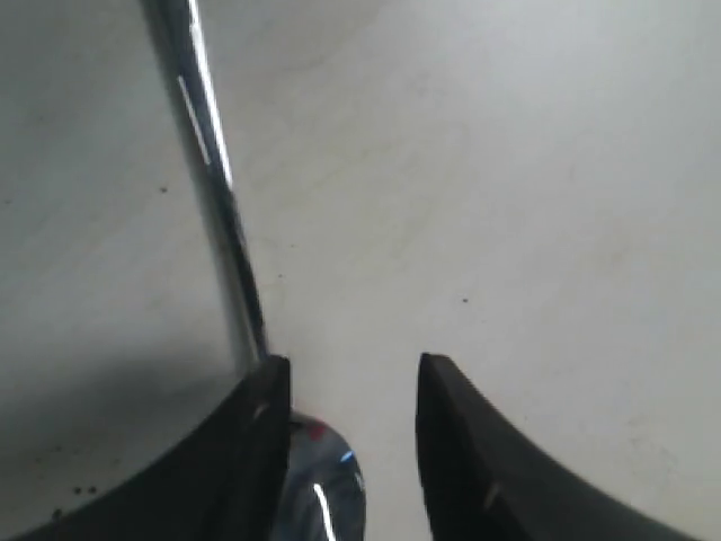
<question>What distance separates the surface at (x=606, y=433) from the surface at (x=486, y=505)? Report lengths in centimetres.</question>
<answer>Straight line: 16.4 centimetres.</answer>
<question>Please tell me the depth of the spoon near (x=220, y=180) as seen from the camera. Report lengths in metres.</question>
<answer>The spoon near (x=220, y=180) sits about 0.135 metres away.</answer>
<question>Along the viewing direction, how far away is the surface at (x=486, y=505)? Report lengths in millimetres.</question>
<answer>Looks like 70 millimetres.</answer>
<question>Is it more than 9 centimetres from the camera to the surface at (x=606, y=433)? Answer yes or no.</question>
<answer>yes</answer>
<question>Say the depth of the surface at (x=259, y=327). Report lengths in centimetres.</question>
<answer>Depth: 15.0 centimetres.</answer>
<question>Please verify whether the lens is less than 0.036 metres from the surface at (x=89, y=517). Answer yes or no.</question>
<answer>no</answer>
